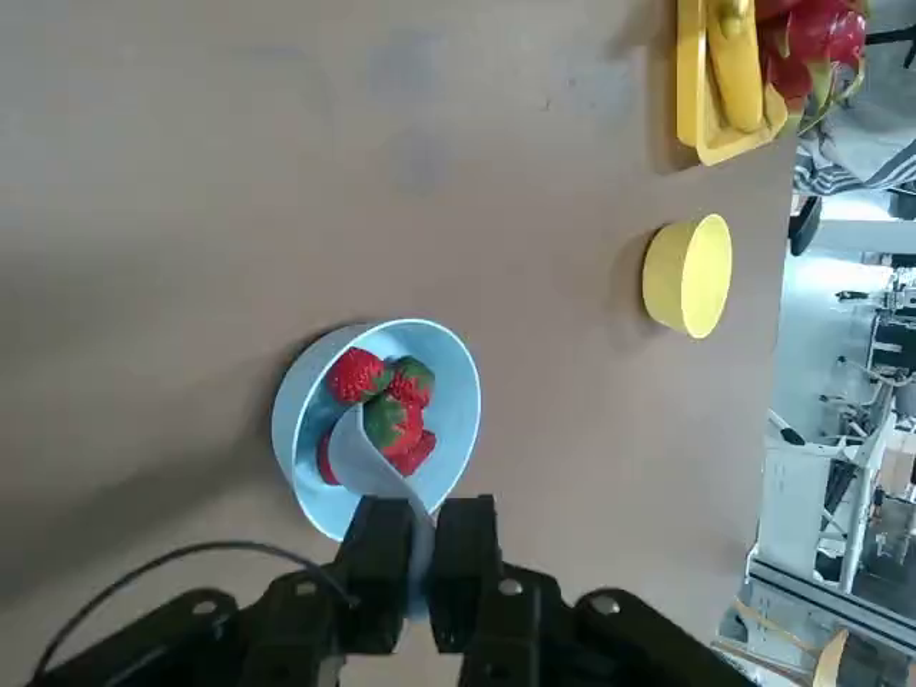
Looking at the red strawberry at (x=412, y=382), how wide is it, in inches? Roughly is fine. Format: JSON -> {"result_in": 1}
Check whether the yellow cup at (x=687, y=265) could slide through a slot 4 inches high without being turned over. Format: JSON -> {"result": true}
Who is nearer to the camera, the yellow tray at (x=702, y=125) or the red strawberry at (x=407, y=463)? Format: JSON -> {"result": "red strawberry"}
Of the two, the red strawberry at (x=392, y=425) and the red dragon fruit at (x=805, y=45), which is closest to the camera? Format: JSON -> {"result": "red strawberry"}
